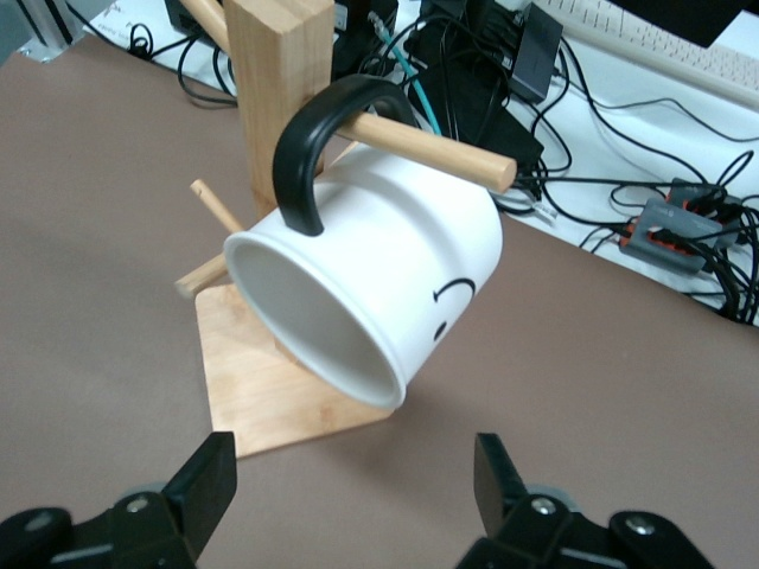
Prompt: Estimate the straight-line distance from the gripper tips to the cup. Answer in mm.
Response: ~69 millimetres

